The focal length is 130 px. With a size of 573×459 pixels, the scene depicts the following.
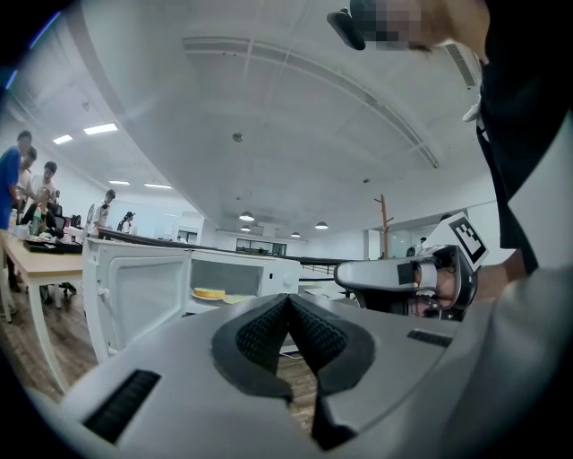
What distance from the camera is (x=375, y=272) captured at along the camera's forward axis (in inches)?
4.29

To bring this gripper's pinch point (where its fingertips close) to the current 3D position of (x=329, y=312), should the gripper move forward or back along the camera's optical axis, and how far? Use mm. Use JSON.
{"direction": "back", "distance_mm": 35}

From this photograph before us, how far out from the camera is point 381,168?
124.14 inches

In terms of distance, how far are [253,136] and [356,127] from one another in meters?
2.200

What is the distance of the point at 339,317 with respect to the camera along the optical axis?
0.067 meters

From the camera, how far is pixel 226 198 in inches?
193.40

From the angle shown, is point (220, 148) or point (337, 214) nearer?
point (220, 148)

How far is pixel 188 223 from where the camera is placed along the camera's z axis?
4666 millimetres

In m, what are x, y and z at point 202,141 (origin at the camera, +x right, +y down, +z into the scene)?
(-1.846, -1.960, 2.410)

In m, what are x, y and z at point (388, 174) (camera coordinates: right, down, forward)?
(3.004, -1.633, 3.287)

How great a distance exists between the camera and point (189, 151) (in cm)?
212.3

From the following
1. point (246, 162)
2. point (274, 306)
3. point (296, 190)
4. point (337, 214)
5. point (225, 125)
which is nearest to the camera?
point (274, 306)

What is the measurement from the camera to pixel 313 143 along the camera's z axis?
276.5 centimetres

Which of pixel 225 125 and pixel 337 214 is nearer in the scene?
pixel 225 125

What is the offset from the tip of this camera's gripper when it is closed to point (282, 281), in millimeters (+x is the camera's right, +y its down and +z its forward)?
(-23, 150, 396)

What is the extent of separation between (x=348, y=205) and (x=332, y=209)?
65.9cm

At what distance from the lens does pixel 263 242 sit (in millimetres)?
6602

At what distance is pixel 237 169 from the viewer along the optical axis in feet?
11.778

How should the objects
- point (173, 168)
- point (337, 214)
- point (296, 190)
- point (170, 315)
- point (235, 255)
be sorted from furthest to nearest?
point (337, 214) > point (296, 190) > point (173, 168) > point (235, 255) > point (170, 315)

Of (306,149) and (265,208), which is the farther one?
(265,208)

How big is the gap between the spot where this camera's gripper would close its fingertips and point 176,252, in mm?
409

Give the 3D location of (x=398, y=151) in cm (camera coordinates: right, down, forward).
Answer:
(273.2, -188.8, 246.0)

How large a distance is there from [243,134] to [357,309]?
3412mm

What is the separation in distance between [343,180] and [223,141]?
3486mm

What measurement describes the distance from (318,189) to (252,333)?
465.0cm

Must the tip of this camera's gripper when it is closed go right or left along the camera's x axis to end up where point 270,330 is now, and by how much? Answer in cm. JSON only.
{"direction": "left", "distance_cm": 1.9}

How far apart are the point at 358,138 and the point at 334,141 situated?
0.544 metres
